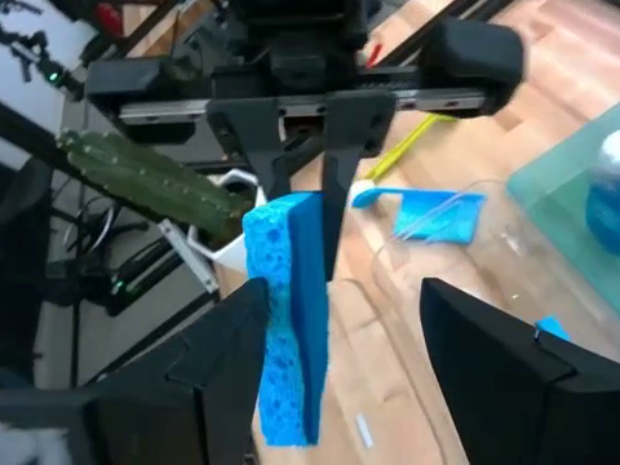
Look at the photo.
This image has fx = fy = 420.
> From the camera, how far is the spot at (165, 297) in m? Tell me briefly.
About 2.24 meters from the camera.
> Tell me the distance from the camera to the sponge located at (291, 324). Report lengths in m. Tell me briefly.
Maybe 0.11 meters.
> How far does the camera sit from the spot at (299, 207) in m? Tell me briefly.
Approximately 0.11 meters.
> Of the spot at (403, 367) and the spot at (96, 220), which lies nearer to the camera? Tell me briefly.
The spot at (403, 367), I think.
> Please tell me the depth of the spot at (119, 246) as seen from the camera. Report lengths in m. Tell me briefly.
Approximately 2.72 meters.
> Distance of the spot at (171, 247) from the lens in m? Tell me briefly.
The spot at (171, 247) sits about 0.88 meters away.
> How far from the camera would you say the spot at (92, 217) is in m? Tell me briefly.
The camera is 2.86 meters from the spot at (92, 217).
